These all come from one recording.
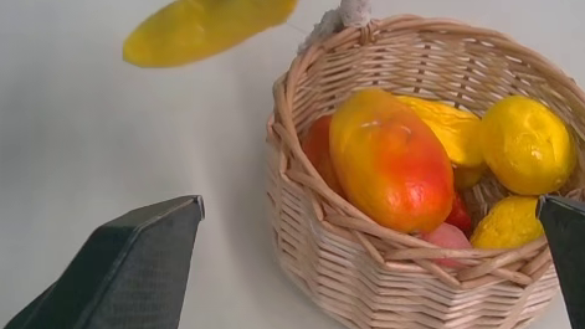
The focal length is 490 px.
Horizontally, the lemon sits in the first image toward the right.
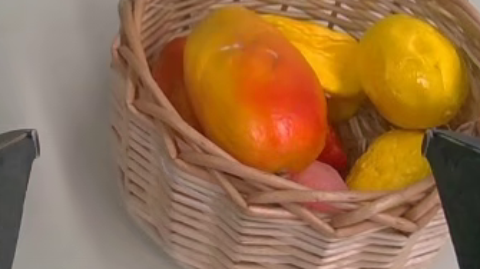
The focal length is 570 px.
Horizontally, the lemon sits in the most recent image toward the right.
